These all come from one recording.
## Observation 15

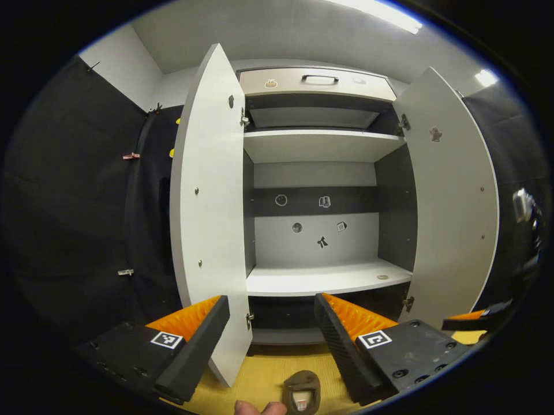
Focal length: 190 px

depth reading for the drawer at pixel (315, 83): 42.9 centimetres
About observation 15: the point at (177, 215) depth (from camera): 16.9 centimetres
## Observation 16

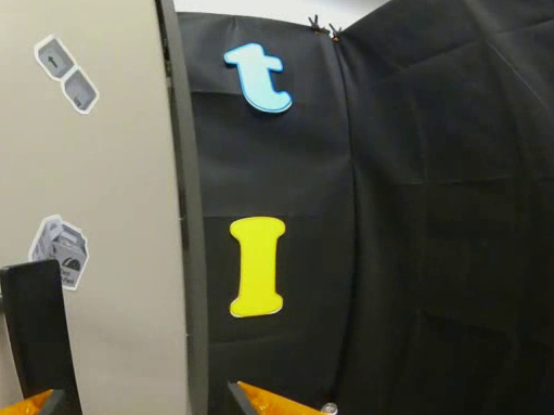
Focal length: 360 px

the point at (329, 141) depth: 120.0 centimetres
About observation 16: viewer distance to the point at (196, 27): 103.7 centimetres
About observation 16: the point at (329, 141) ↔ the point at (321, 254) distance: 43.1 centimetres
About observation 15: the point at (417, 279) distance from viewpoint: 34.3 centimetres
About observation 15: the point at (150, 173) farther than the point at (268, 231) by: 16.3 centimetres
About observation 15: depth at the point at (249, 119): 57.0 centimetres
